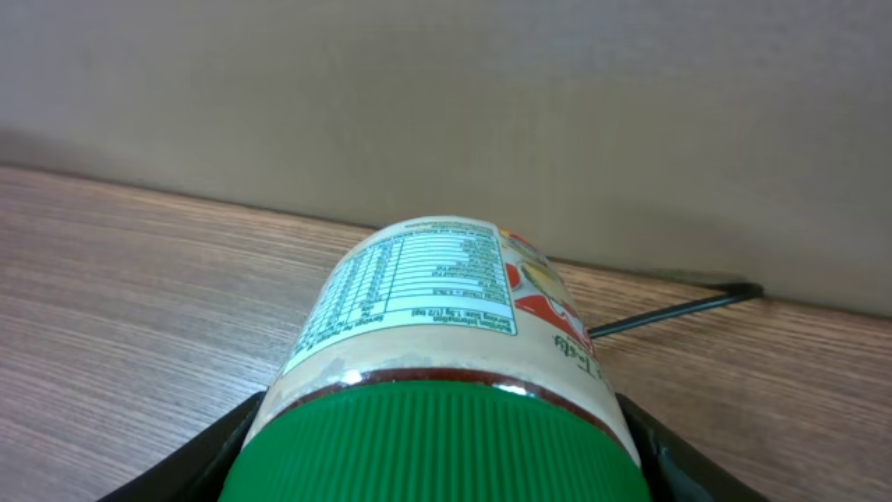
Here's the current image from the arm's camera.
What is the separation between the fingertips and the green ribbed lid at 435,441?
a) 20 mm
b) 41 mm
b)
